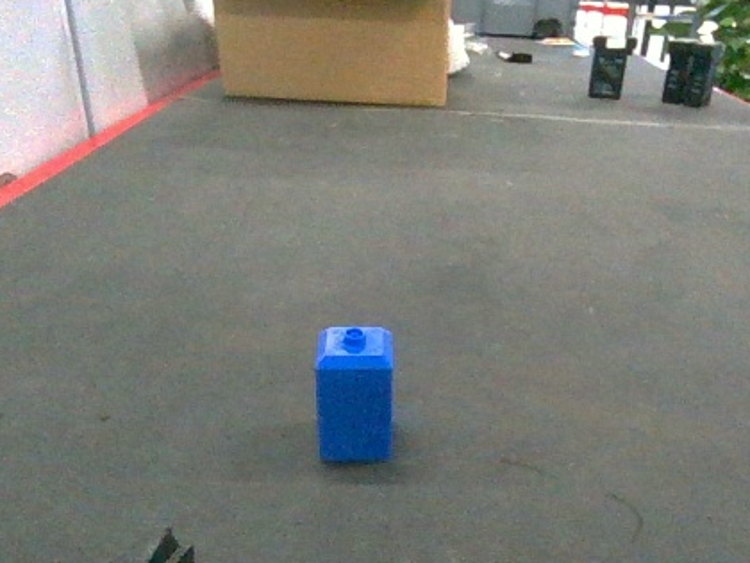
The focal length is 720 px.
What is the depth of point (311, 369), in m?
0.542
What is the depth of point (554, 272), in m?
0.730
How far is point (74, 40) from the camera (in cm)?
108.6
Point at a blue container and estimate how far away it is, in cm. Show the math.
Position in the image: (356, 354)
Edge pixels: (354, 327), (354, 462)
Size in the image = 462 - 327 = 135 px
Physical size ≈ 8.2 cm
Depth = focal length × physical size / size in the image = 720 × 8.2 / 135 = 43.7 cm
